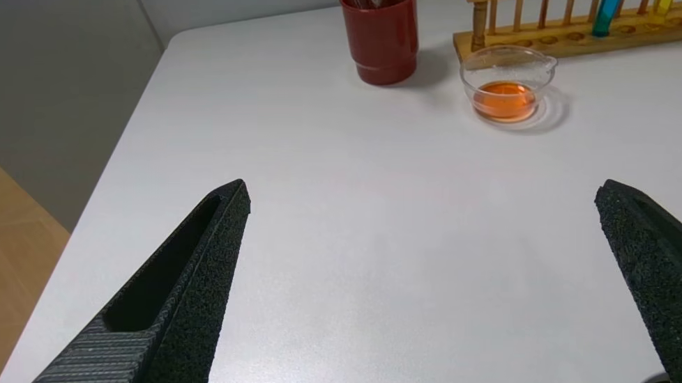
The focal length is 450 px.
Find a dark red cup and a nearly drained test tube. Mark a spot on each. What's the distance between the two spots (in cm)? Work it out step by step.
Dark red cup: at (383, 34), depth ≈ 45.7 cm
Nearly drained test tube: at (609, 3), depth ≈ 47.6 cm
Gap in the image plane ≈ 24.5 cm
Depth gap = 47.6 - 45.7 = 1.9 cm
Distance = √(gap in the image plane² + depth gap²) = √(24.5² + 1.9²) = 24.6 cm
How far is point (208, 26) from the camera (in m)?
0.67
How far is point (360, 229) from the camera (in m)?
0.37
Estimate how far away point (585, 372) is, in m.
0.27
